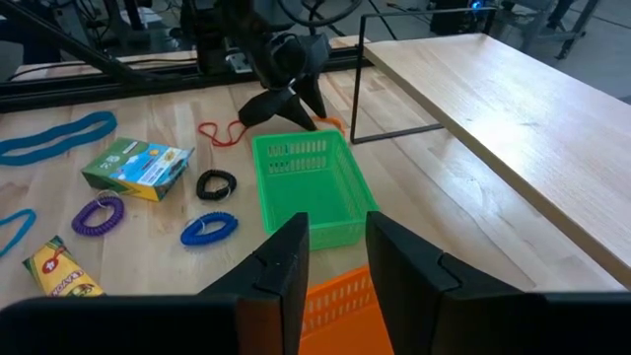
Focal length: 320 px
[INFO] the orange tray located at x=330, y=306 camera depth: 26.6 centimeters
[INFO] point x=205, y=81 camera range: 59.4 centimeters
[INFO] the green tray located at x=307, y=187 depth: 41.5 centimeters
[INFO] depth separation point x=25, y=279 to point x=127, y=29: 207.7 centimeters
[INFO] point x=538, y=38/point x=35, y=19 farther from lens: point x=538, y=38
